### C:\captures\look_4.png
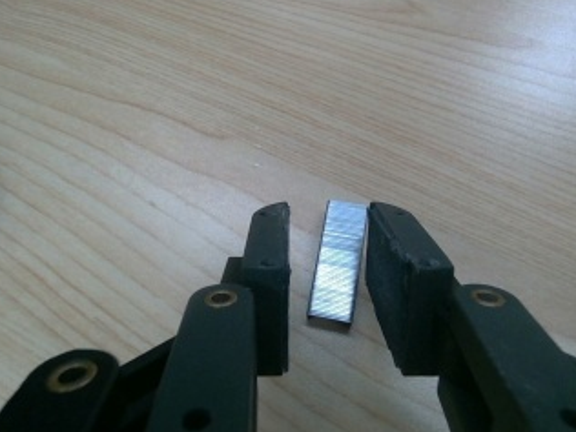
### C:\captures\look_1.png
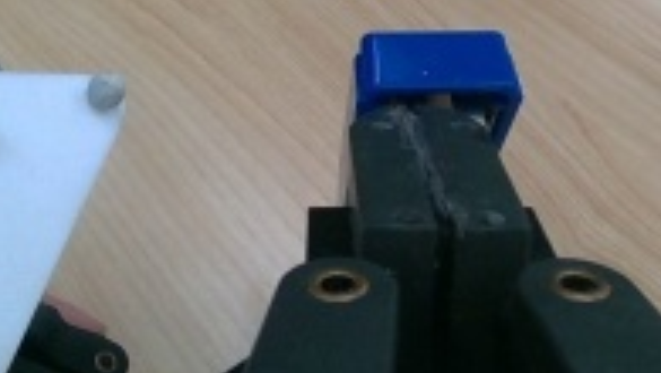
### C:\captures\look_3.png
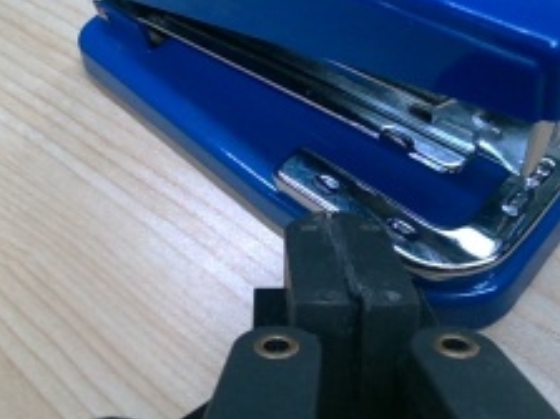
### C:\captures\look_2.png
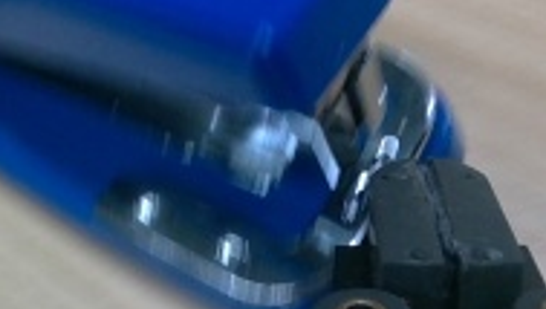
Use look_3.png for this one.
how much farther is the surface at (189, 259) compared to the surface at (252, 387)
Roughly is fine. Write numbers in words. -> Six centimetres
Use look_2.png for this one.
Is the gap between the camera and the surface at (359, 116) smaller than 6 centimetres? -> Nope
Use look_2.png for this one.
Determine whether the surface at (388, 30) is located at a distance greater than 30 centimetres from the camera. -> Nope
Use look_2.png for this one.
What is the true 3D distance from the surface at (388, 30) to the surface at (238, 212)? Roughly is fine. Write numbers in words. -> Seven centimetres
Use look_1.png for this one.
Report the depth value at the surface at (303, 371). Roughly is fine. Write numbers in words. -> Six centimetres
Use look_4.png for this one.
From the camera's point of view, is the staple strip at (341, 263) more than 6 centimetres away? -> Yep
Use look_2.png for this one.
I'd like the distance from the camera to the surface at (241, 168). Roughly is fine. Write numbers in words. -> Ten centimetres
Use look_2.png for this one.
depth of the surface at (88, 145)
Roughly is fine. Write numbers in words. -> Thirteen centimetres
